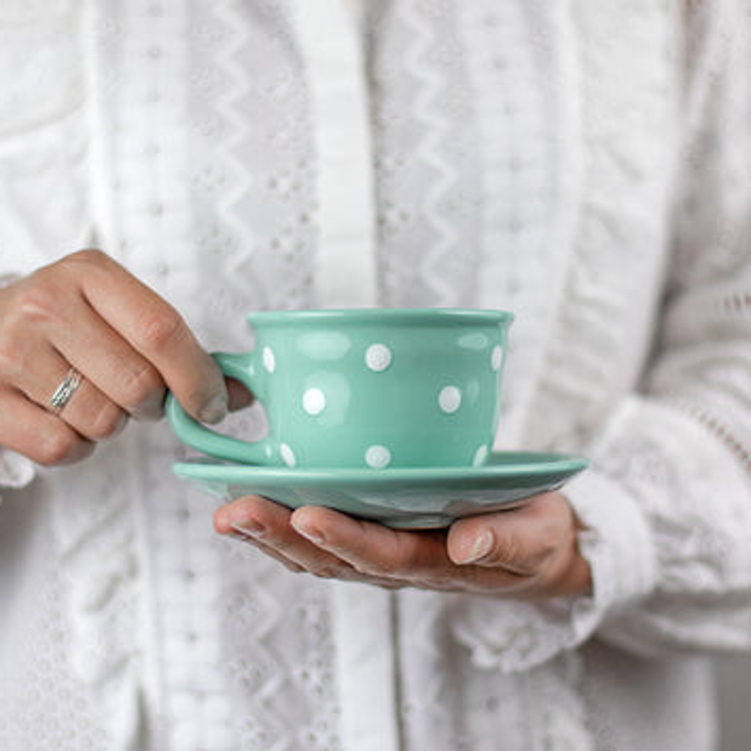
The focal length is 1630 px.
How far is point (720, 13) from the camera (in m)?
0.953
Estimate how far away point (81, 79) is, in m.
0.849
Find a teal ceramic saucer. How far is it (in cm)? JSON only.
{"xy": [393, 486], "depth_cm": 61.8}
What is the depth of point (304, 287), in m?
0.836
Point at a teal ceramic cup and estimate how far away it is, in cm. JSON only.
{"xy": [368, 389], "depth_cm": 67.1}
